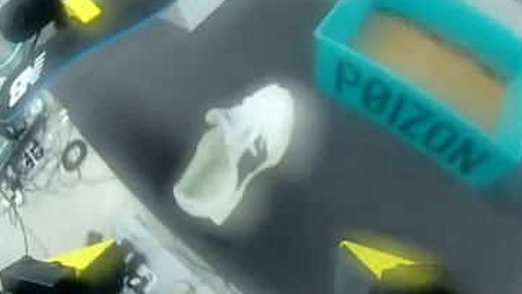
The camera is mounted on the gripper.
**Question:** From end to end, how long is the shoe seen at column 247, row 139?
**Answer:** 263 mm

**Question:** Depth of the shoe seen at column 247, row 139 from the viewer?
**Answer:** 491 mm

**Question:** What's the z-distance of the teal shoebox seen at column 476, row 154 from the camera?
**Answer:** 371 mm

